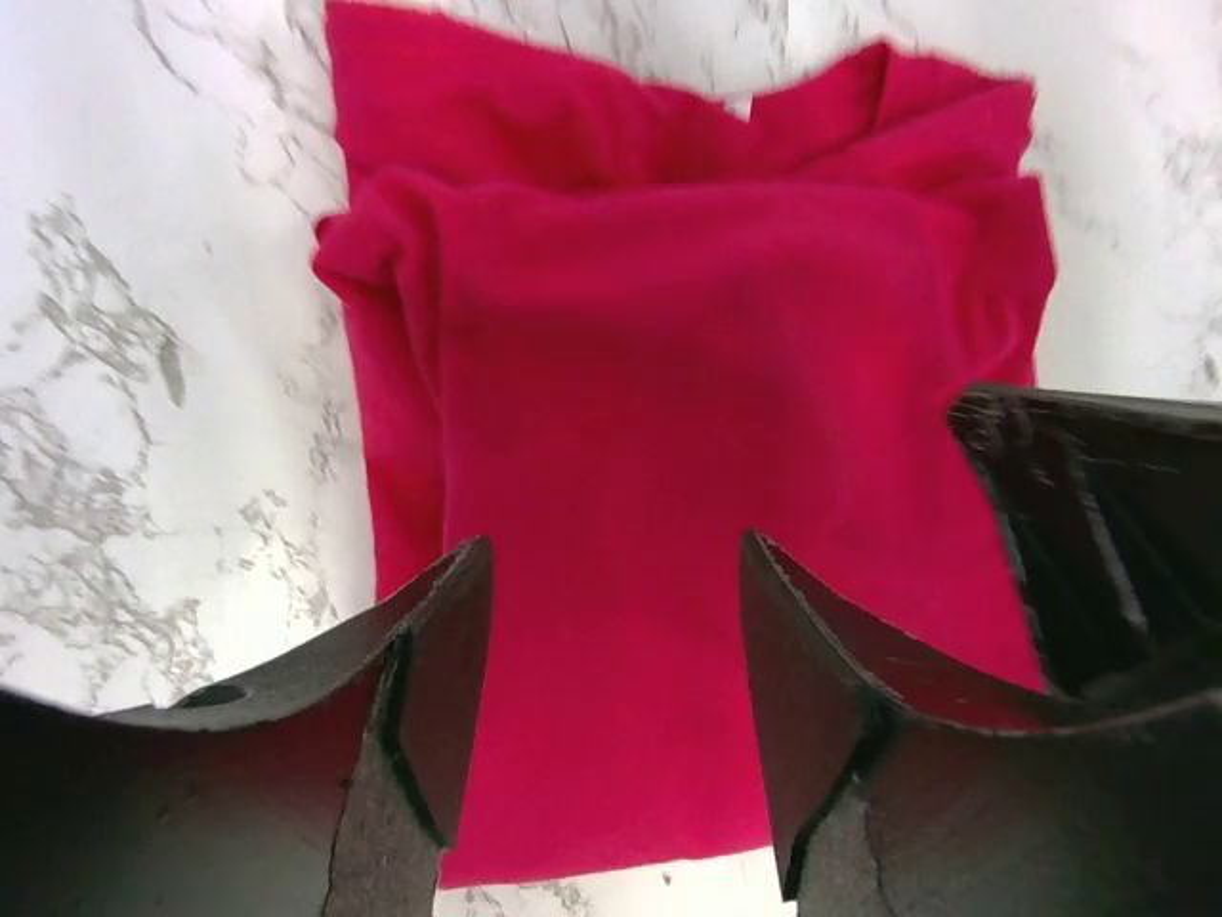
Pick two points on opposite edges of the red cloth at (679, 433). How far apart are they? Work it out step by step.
Real span: about 22.2 cm
Edges: (667, 859), (689, 95)
Span in the image = sqrt((689 - 667)^2 + (859 - 95)^2) = 764 px
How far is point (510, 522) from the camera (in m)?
0.183
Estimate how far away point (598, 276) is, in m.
0.175
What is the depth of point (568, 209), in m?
0.175
